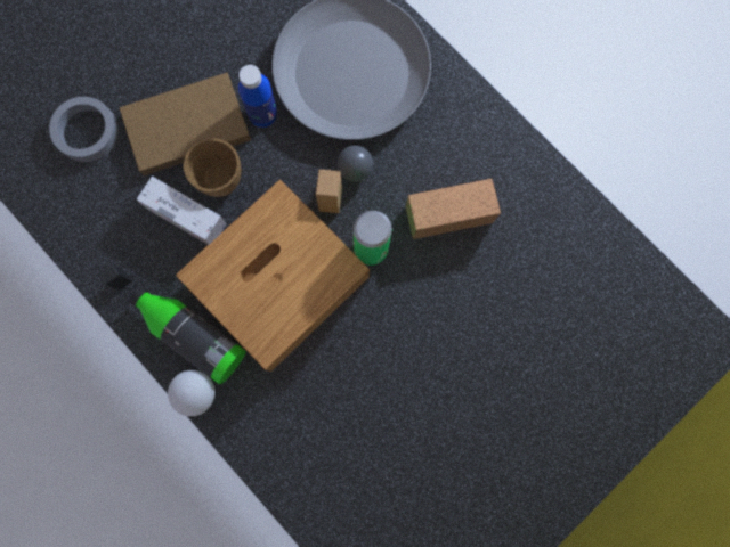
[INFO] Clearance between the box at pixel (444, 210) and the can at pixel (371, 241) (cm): 4.2 centimeters
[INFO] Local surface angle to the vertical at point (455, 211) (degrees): 90°
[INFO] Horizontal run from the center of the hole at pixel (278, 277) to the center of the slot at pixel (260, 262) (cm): 3.5 centimeters
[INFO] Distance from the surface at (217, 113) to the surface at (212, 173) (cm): 9.7 centimeters
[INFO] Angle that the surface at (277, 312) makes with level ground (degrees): 0°
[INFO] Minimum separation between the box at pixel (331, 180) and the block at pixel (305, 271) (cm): 1.9 centimeters
